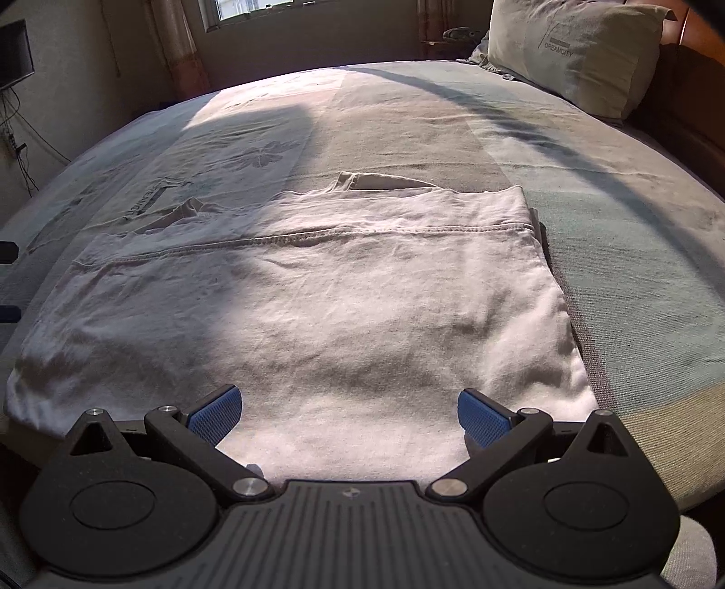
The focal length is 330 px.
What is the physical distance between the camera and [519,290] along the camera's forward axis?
0.627 feet

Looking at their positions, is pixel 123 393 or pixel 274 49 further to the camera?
pixel 274 49

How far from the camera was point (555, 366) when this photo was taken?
0.153 meters

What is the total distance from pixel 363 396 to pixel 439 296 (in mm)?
75

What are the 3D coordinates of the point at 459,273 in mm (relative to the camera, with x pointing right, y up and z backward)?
(69, 22, -208)

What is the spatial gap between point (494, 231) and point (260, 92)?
97.1 cm

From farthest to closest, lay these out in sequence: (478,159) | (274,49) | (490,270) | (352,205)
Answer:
(274,49) > (478,159) > (352,205) > (490,270)

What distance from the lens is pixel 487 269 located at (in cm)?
20.5

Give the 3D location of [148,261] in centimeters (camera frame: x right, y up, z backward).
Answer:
(-19.1, 4.5, -27.3)

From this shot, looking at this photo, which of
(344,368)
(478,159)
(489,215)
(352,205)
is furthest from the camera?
(478,159)

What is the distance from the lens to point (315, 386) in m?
0.168

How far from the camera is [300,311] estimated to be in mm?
205

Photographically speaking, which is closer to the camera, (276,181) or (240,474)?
(240,474)

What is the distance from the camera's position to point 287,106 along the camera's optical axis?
641 millimetres

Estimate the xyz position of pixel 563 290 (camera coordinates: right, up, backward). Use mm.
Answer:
(149, 13, -202)

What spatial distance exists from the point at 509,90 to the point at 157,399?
895mm

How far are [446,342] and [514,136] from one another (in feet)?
1.289

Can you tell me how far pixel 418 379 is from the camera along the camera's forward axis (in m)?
0.163

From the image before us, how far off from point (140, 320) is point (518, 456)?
251 mm

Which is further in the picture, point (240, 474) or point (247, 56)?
point (247, 56)

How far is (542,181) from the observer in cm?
30.1

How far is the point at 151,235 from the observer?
0.312 metres

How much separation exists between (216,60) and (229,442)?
2929mm
